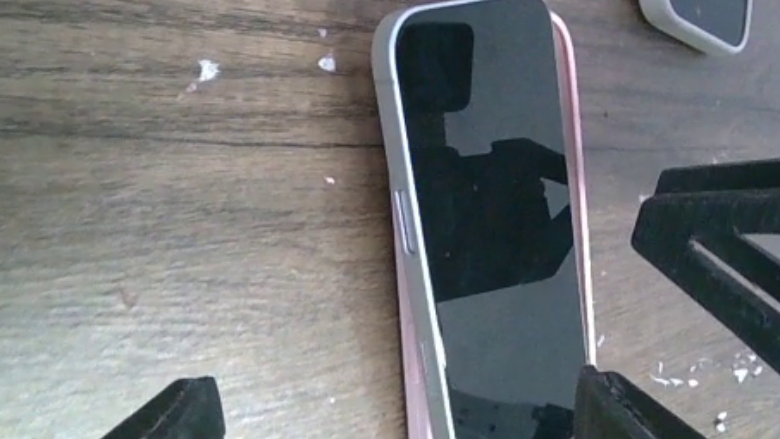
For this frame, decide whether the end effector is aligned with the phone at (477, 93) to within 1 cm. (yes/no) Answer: no
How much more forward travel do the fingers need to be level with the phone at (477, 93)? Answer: I'd say 0.104 m.
